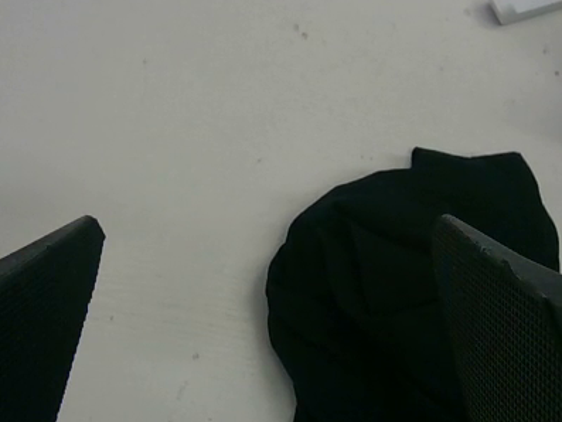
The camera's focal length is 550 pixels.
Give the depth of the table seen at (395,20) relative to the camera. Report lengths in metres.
around 0.517m
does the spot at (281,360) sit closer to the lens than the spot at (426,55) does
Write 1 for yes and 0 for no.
1
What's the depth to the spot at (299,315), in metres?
around 0.351m
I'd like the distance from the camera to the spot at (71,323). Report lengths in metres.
around 0.135m
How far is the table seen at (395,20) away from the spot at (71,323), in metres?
around 0.465m
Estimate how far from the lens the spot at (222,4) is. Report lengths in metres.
around 0.481m
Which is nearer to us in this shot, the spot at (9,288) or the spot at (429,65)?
the spot at (9,288)
